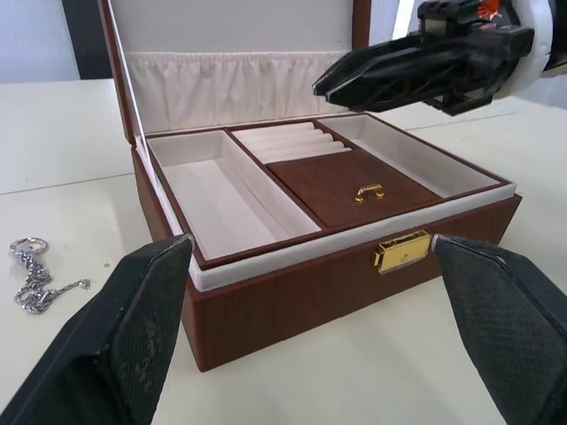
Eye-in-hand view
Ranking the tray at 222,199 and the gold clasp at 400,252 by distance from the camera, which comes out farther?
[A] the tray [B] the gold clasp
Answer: [A] the tray
